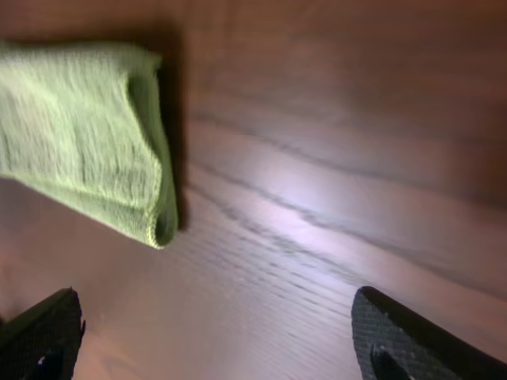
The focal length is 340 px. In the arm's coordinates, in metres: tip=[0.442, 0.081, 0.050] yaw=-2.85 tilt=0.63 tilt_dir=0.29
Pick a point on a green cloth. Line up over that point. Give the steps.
Green cloth: at (57, 103)
Going straight down, the gripper lands at: (303, 223)
Gap right in the picture ~ -0.154 m
Gap up in the picture ~ 0.033 m
Picture right, in the arm's axes = (cos(yaw), sin(yaw)) = (cos(-2.85), sin(-2.85)) = (-0.958, -0.287)
Picture up, in the arm's axes = (-sin(yaw), cos(yaw)) = (0.287, -0.958)
Move = gap right * picture right + gap up * picture up = -0.154 * (-0.958, -0.287) + 0.033 * (0.287, -0.958) = (0.157, 0.013) m
Target = tip + move = (0.442, 0.081) + (0.157, 0.013) = (0.599, 0.094) m
Length of the move = sqrt(0.157**2 + 0.013**2) = 0.158 m
Already lined up (within 0.02 m)? 0.158 >= 0.02, so no
